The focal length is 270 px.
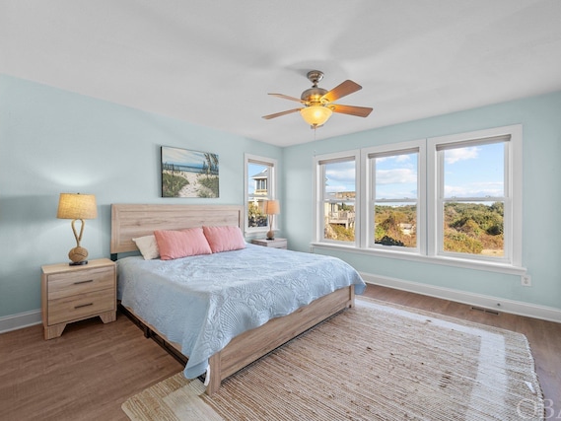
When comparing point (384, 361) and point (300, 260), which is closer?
point (384, 361)

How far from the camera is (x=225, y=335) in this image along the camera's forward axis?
1.82 metres

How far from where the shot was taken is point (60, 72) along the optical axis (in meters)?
2.56

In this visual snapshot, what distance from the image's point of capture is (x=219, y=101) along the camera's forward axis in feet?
10.5

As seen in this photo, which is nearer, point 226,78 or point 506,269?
point 226,78

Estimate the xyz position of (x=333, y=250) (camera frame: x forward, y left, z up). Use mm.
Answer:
(4753, -937, -709)

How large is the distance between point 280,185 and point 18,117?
3.84 metres

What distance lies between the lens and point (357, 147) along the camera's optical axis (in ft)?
14.7

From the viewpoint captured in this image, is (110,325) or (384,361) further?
(110,325)

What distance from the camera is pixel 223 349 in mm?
1870

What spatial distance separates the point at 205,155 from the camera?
4.21 metres

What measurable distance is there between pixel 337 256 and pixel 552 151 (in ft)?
9.83

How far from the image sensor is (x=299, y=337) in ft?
8.30

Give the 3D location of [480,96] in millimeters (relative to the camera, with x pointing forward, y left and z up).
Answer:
(2997, -2230, 1272)

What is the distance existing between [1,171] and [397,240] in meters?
4.78

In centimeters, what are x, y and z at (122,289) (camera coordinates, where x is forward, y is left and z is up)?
(292, 168, -84)

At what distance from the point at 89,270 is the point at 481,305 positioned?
14.6ft

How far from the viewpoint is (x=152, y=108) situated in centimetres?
348

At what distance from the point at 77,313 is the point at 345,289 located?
9.04 feet

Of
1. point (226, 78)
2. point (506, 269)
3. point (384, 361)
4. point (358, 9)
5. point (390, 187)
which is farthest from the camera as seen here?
point (390, 187)

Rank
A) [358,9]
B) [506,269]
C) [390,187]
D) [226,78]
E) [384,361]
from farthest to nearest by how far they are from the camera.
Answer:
[390,187], [506,269], [226,78], [384,361], [358,9]

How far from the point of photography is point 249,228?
16.4ft

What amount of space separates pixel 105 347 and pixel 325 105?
9.49 ft
